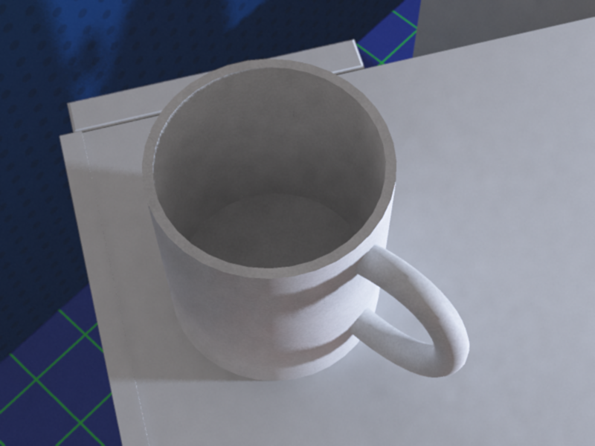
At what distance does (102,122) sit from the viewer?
414mm

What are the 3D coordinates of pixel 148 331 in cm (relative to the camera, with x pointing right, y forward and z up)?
(-5.0, 37.6, -3.6)

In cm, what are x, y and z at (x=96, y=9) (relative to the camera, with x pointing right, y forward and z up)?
(-15.7, 87.8, 16.7)

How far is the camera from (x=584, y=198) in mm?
399

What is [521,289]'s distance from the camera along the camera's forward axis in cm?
38.2

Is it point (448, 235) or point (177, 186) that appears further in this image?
point (448, 235)

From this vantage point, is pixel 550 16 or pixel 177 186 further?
pixel 550 16

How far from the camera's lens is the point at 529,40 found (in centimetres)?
43.1

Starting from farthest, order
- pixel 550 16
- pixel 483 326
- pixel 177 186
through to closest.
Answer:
pixel 550 16
pixel 483 326
pixel 177 186

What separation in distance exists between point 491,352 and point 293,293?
9.5cm

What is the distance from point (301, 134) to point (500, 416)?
111 mm

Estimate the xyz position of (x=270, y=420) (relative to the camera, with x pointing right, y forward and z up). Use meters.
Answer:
(-0.009, 0.361, -0.064)

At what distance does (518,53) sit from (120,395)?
7.74 inches

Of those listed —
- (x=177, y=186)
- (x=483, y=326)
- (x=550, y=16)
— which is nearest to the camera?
(x=177, y=186)

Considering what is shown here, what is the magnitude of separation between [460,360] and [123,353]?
0.382 feet

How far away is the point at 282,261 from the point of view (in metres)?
0.383

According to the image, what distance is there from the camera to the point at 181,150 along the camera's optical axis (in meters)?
0.341

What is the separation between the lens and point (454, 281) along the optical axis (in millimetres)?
384

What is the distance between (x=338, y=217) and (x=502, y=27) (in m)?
0.183

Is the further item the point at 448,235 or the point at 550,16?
the point at 550,16

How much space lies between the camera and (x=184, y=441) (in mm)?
358

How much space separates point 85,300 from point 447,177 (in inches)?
18.11

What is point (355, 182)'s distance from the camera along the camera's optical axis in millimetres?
361
